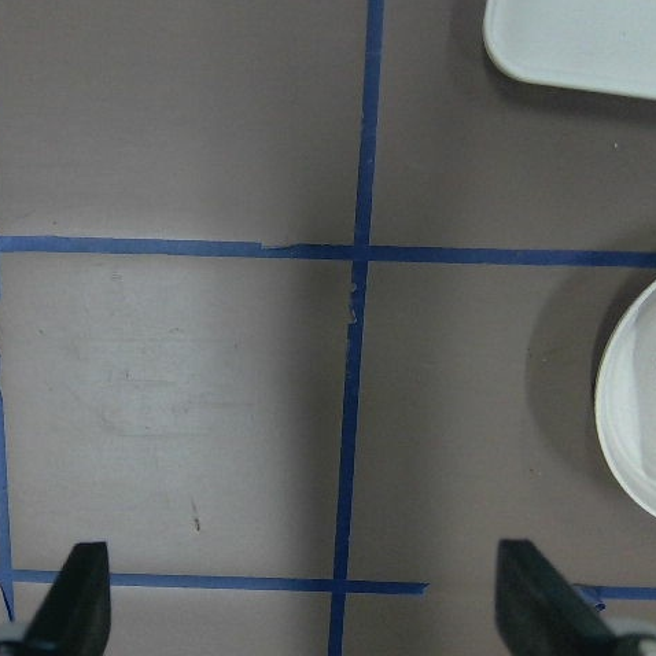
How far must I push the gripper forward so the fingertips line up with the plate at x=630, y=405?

Projected onto the approach axis, the distance from the fingertips to the plate at x=630, y=405 comes to 0.27 metres.

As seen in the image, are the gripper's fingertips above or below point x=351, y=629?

In the image, the gripper's fingertips are above point x=351, y=629.

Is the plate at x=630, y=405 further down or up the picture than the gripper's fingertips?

The plate at x=630, y=405 is further up in the picture.

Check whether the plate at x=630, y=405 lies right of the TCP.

Yes.

